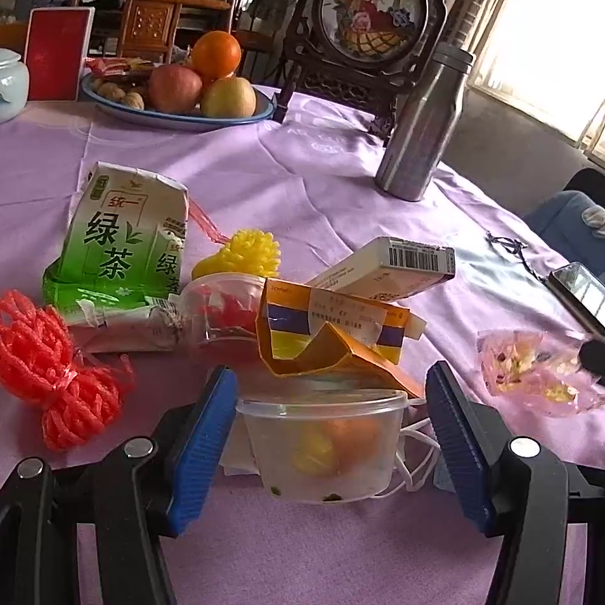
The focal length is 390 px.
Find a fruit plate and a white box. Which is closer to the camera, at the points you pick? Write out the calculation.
Fruit plate: pixel (177, 119), depth ≈ 43.0 cm
White box: pixel (389, 266), depth ≈ 17.1 cm
Depths: 17.1 < 43.0
Closer: white box
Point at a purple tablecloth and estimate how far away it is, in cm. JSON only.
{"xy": [331, 595], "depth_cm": 11.7}
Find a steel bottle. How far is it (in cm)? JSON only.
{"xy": [423, 127], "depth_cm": 45.5}
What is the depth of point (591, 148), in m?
1.02
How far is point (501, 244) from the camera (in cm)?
48.9
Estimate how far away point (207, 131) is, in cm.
46.0
